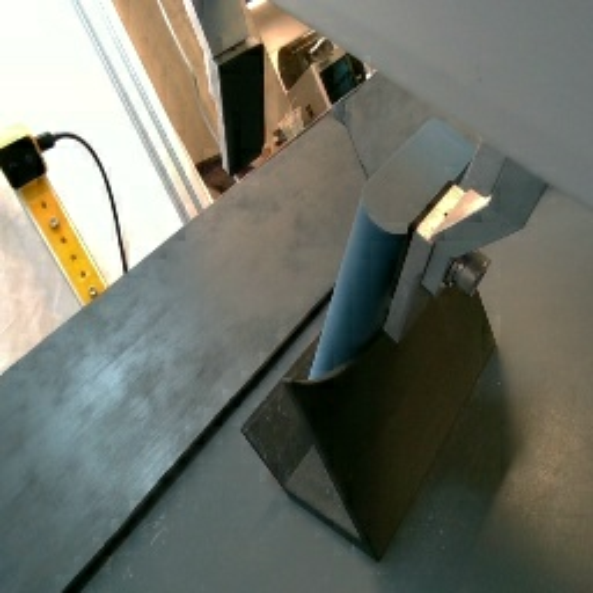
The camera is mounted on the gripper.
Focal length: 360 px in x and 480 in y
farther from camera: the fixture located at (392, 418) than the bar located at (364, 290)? Yes.
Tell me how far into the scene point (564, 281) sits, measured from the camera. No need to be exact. Around 21cm.
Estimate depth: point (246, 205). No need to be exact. Around 51cm.
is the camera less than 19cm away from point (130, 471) No.
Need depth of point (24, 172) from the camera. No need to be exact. Around 44cm.
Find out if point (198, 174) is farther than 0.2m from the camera Yes.
